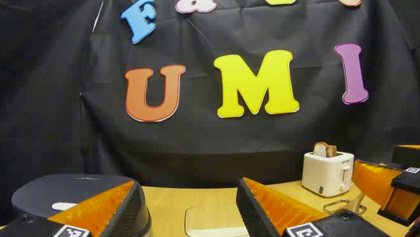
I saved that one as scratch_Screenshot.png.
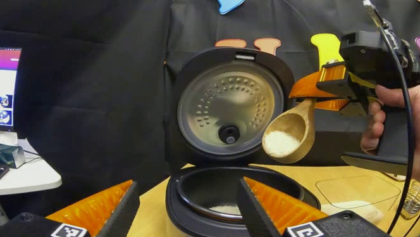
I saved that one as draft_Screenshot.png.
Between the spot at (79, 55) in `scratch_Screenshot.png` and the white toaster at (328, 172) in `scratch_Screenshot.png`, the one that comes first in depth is the white toaster at (328, 172) in `scratch_Screenshot.png`.
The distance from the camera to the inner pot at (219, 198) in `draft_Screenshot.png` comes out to 38.0 centimeters.
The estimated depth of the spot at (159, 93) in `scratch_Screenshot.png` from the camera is 87.2 centimeters.
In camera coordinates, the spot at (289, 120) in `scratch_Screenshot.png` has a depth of 75.2 centimeters.
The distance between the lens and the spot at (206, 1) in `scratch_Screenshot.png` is 87.7 centimeters.
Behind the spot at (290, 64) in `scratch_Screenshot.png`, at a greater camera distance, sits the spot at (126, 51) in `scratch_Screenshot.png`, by 21.0 centimeters.
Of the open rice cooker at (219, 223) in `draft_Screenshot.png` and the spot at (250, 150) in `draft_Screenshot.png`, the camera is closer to the open rice cooker at (219, 223) in `draft_Screenshot.png`.
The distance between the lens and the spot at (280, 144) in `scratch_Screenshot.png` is 76.1 centimeters.
